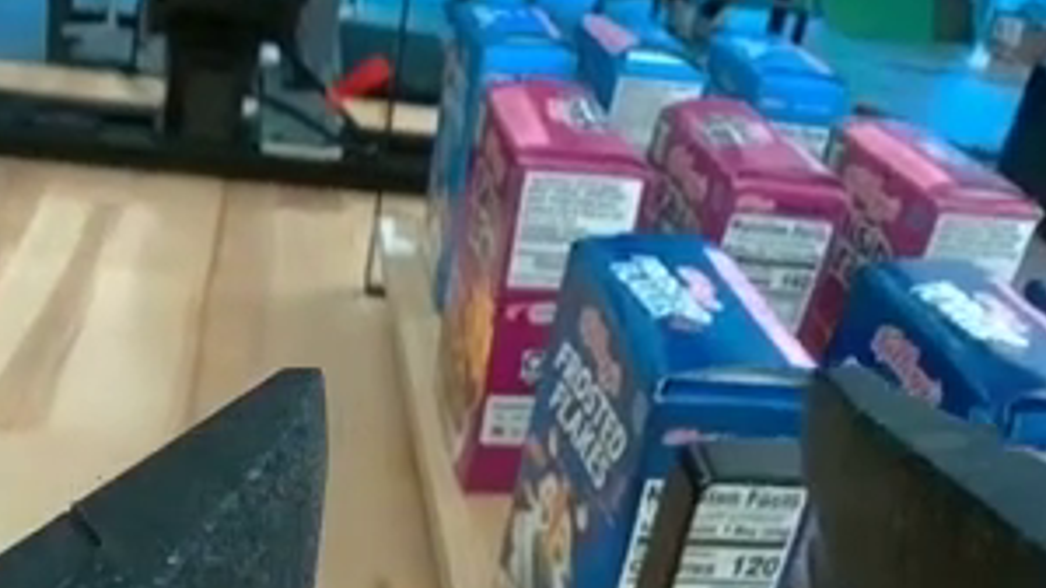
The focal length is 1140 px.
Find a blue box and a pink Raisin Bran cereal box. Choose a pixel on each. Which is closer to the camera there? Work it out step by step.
Blue box: pixel (505, 47), depth ≈ 45.1 cm
Pink Raisin Bran cereal box: pixel (557, 173), depth ≈ 34.0 cm
Comparison: 34.0 < 45.1
Closer: pink Raisin Bran cereal box
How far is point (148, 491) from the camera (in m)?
0.08
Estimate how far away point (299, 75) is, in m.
0.74
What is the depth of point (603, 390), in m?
0.25
